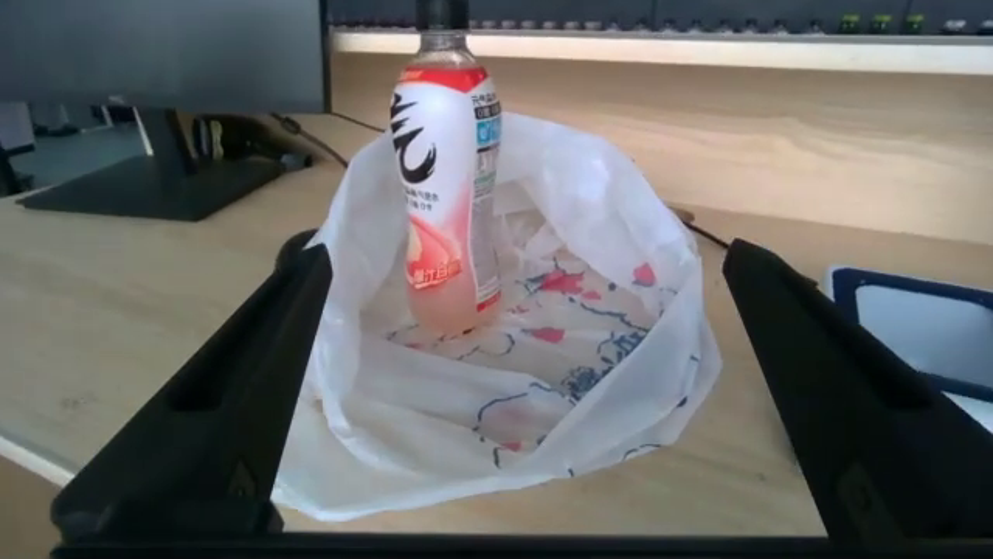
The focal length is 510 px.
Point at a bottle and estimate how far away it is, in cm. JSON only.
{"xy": [446, 106], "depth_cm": 28.8}
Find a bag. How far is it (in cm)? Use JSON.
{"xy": [518, 404], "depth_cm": 29.7}
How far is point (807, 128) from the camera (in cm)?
50.2
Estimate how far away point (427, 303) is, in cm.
35.2
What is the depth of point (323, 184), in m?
0.643
